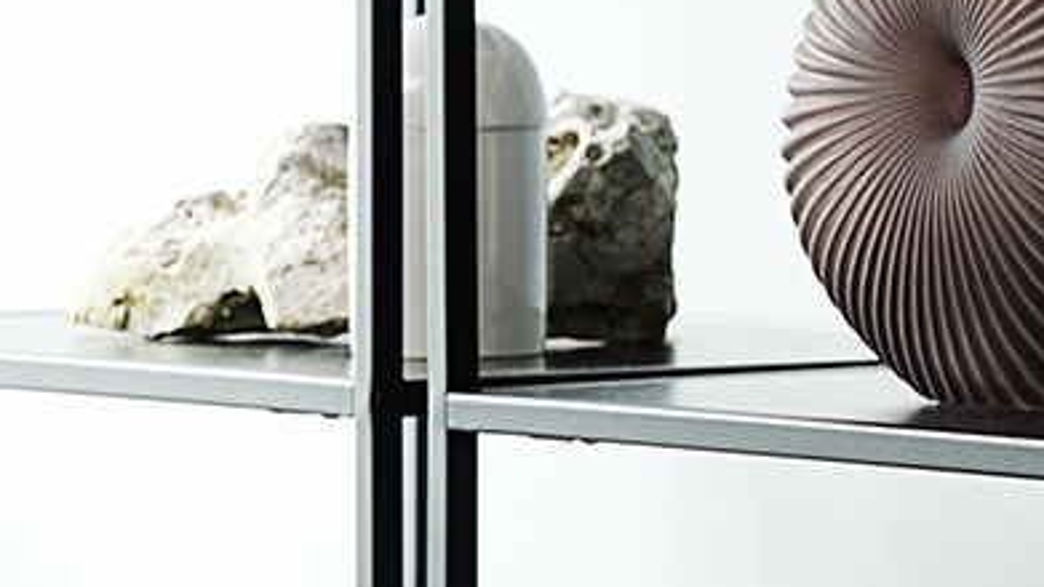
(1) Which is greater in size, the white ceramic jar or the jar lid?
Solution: The white ceramic jar.
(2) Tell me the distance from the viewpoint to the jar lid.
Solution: ~7ft.
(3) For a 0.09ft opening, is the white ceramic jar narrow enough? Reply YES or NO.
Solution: NO.
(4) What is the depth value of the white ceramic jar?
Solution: ~7ft.
